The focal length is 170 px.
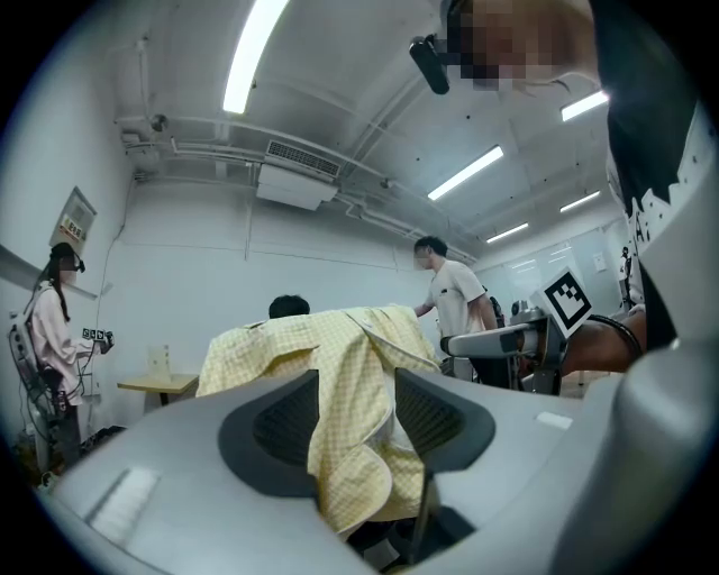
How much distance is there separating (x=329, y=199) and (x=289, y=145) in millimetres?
883

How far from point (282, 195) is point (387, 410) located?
249.5 centimetres

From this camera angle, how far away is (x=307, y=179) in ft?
5.89

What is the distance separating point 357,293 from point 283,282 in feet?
3.72

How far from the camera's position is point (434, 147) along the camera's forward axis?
2.08m

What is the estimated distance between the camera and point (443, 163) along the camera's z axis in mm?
2357

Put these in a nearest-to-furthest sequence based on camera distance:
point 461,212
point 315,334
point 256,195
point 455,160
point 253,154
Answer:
1. point 315,334
2. point 253,154
3. point 256,195
4. point 455,160
5. point 461,212

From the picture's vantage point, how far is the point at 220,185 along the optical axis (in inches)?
68.15

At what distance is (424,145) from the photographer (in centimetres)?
205.4

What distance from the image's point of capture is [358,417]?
13.0cm

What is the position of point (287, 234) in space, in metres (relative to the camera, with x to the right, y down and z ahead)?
(-1.014, -0.736, 2.212)

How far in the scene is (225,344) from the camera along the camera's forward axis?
15.4 cm

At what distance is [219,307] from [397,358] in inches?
83.28

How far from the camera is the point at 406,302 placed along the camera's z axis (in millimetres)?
3264

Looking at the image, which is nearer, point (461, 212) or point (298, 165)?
point (298, 165)

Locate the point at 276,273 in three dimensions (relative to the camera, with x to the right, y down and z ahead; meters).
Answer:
(-1.050, -0.167, 2.028)

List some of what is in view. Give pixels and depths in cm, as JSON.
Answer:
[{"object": "shirt", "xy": [336, 393], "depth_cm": 13.6}]

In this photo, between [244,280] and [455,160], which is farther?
[455,160]
